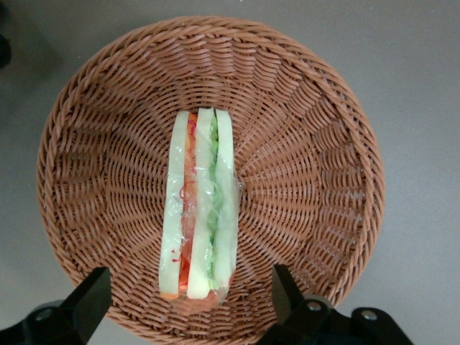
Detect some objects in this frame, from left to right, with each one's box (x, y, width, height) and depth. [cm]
- brown wicker basket: [37, 17, 347, 327]; 26.1 cm
- wrapped sandwich: [159, 108, 80, 207]; 17.8 cm

